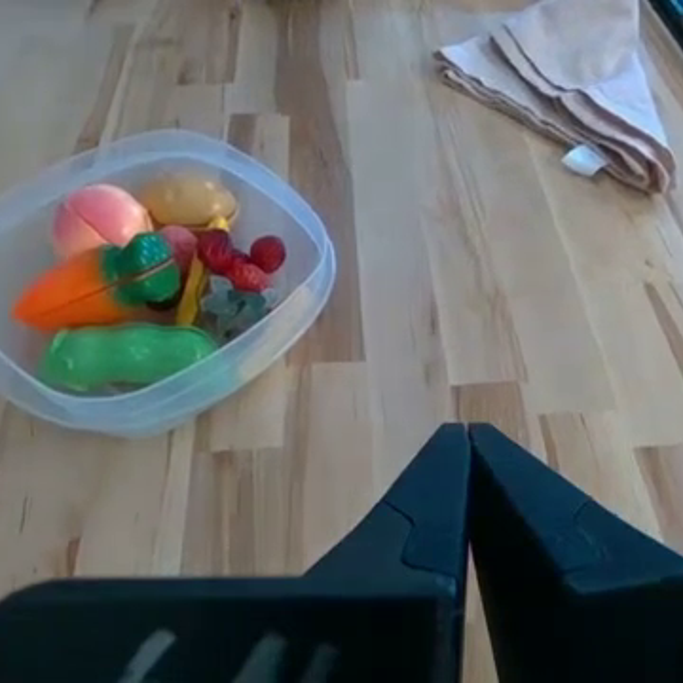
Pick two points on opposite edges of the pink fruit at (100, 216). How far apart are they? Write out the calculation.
True size ≈ 4.5 cm
Edges: (53, 226), (142, 208)
Size in the image = √((142 - 53)² + (226 - 208)²) = 91 px
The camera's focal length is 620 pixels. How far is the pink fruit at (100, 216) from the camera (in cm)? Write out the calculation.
Depth = focal length · true size / size in the image = 620 · 4.5 / 91 = 30.7 cm
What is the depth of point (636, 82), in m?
0.500
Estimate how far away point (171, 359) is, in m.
0.296
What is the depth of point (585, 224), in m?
0.411
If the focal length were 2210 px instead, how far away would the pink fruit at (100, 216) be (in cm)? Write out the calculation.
Depth = focal length · true size / size in the image = 2210 · 4.5 / 91 = 109.3 cm
